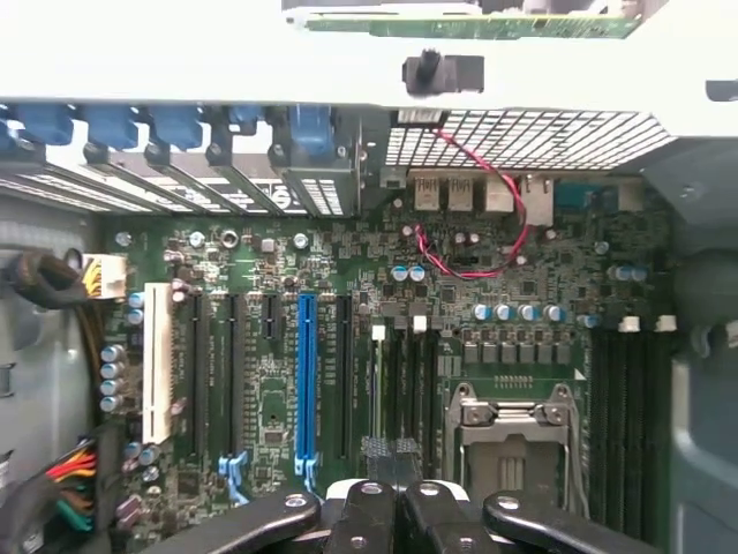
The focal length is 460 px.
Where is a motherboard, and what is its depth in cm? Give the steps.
Location: (306, 354)
Edge pixels: (104, 367), (662, 354)
Span in the image = √((662 - 104)² + (367 - 354)²) = 558 px
Physical span ≈ 31.2 cm
Distance = focal length × physical span / span in the image = 460 × 31.2 / 558 = 25.7 cm
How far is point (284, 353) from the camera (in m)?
0.256
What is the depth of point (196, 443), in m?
0.245
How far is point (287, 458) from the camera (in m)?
0.255
